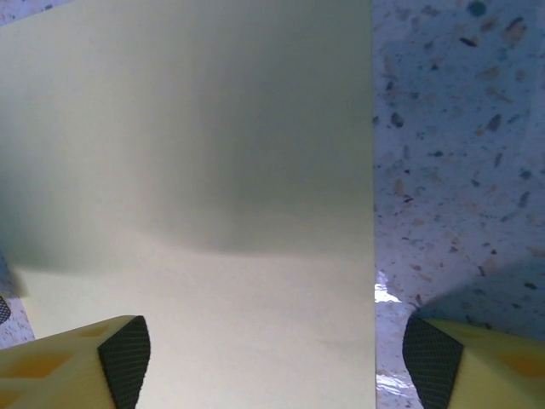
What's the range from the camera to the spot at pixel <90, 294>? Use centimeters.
15.1 cm

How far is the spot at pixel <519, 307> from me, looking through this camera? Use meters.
0.077 m

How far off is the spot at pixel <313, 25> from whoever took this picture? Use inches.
3.0 in

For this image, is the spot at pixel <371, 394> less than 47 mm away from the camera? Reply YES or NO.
NO

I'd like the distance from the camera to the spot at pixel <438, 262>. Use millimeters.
82 mm

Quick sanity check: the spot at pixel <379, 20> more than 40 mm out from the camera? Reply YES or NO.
YES

